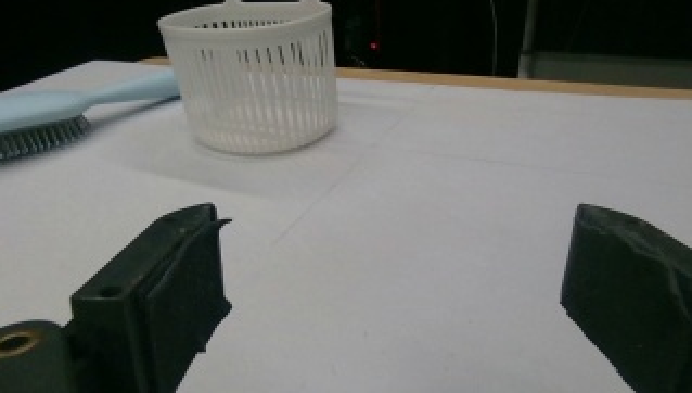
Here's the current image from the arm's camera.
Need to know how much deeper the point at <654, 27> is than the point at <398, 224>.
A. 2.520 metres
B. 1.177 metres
B. 1.177 metres
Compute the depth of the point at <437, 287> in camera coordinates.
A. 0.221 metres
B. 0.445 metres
A. 0.221 metres
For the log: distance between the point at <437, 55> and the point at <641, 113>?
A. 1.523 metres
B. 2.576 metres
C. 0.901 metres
A. 1.523 metres
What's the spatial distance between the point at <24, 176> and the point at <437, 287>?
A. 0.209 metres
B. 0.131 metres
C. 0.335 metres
C. 0.335 metres
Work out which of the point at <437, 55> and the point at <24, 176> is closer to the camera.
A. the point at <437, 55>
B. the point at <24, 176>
B. the point at <24, 176>
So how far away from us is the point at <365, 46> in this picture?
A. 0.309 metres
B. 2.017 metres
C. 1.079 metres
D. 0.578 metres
B. 2.017 metres
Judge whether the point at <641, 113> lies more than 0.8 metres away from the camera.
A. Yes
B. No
B. No
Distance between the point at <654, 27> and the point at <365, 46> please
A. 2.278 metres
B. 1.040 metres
B. 1.040 metres
